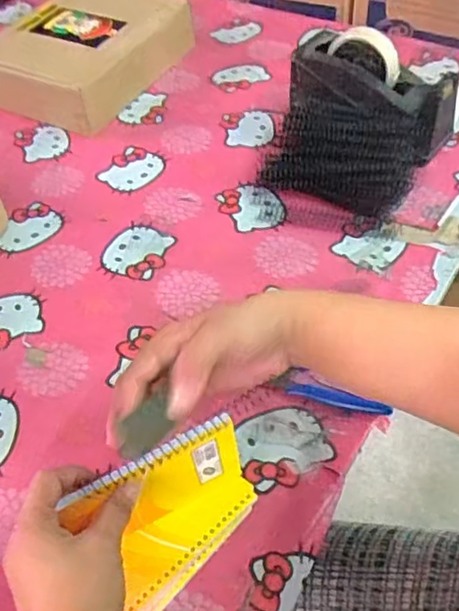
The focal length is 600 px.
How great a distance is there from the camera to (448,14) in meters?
0.873

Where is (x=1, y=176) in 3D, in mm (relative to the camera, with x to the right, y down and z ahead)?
(-285, -161, 756)

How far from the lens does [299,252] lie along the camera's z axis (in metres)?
0.655

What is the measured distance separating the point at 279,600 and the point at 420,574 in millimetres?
109

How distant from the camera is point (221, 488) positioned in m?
0.459

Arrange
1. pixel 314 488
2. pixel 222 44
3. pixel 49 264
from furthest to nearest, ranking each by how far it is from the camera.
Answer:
pixel 222 44 → pixel 49 264 → pixel 314 488

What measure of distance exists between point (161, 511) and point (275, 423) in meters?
0.129

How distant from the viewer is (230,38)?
94.8 cm

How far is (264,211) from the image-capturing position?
69.9cm

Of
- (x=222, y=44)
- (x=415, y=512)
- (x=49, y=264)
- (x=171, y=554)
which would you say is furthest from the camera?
(x=415, y=512)

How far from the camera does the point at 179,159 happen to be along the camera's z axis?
2.522 ft

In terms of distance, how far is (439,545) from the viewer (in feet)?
1.529

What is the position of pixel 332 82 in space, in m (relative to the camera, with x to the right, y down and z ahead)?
(0.124, -0.268, 0.730)

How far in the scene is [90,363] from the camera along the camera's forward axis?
1.910 ft

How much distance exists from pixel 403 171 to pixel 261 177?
16.2 centimetres

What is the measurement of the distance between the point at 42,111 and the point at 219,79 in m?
0.256

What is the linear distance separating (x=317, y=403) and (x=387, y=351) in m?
0.146

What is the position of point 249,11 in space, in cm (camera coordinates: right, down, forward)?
(3.2, -47.2, 97.7)

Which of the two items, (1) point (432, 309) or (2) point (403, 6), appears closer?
(1) point (432, 309)

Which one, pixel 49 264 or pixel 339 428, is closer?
pixel 339 428

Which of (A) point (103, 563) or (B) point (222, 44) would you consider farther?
(B) point (222, 44)

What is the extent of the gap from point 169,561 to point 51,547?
0.119m

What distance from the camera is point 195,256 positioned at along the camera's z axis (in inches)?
26.22
